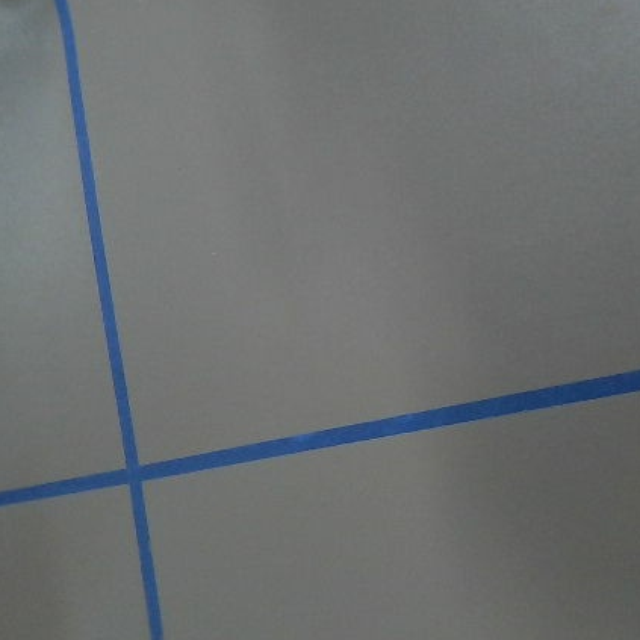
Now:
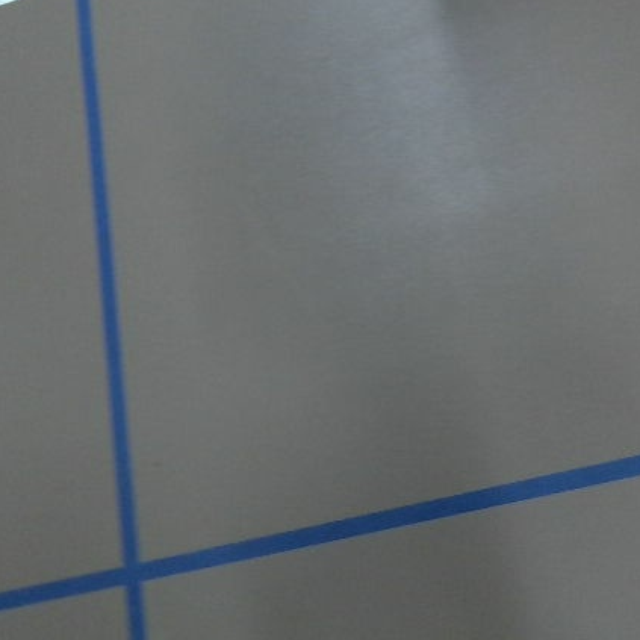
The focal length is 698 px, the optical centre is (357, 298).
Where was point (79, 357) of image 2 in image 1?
out of view
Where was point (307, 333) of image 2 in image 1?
out of view
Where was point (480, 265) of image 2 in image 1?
out of view
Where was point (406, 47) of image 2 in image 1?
out of view
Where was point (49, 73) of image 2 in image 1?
out of view
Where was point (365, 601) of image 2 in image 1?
out of view
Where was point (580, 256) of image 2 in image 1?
out of view
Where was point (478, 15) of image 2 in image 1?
out of view
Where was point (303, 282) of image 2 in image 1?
out of view
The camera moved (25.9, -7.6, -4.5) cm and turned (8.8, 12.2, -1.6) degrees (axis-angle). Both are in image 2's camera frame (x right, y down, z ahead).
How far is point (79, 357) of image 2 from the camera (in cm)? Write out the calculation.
In image 1: out of view, so can't triangulate
Depth: about 42.6 cm
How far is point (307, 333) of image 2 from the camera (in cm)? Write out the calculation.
In image 1: out of view, so can't triangulate
Depth: about 40.4 cm
